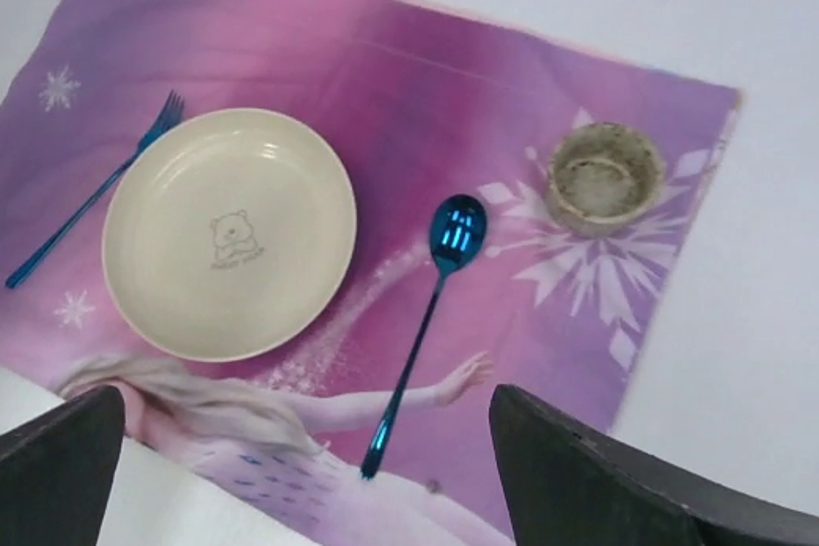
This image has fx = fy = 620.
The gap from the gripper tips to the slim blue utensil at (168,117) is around 17.1 inches.
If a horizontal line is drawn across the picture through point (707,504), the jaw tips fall above it.
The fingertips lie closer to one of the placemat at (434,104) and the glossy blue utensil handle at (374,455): the glossy blue utensil handle.
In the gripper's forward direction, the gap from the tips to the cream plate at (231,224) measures 11.1 inches.
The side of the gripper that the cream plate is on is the left.
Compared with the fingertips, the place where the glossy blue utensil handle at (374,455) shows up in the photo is lower.
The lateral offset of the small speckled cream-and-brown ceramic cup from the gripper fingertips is 8.2 inches to the right.
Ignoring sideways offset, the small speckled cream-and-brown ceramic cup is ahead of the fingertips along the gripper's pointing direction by 10.9 inches.
